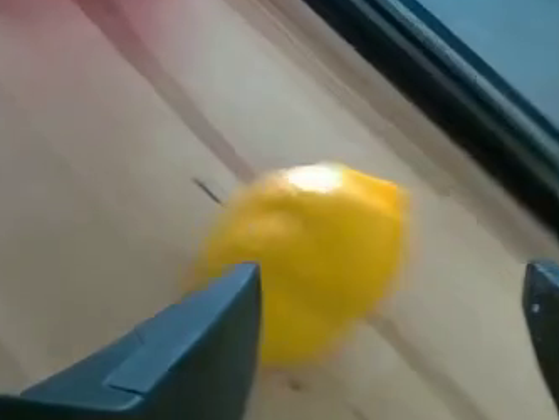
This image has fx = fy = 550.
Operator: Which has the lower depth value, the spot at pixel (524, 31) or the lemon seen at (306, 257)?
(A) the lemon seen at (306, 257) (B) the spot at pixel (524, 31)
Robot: A
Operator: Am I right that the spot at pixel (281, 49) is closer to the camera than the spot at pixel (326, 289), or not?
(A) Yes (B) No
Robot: B
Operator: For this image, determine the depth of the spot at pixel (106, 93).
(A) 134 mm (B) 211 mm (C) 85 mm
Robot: B
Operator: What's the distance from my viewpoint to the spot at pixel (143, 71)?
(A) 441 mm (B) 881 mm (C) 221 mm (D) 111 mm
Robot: C
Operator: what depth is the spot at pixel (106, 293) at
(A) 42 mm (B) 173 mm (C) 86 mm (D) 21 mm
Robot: B
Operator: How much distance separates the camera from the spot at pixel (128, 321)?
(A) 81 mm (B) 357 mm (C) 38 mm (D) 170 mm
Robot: D
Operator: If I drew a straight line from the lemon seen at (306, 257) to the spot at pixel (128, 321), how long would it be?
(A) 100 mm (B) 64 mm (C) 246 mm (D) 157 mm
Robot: B
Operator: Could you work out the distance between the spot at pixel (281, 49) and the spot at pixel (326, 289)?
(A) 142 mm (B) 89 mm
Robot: A
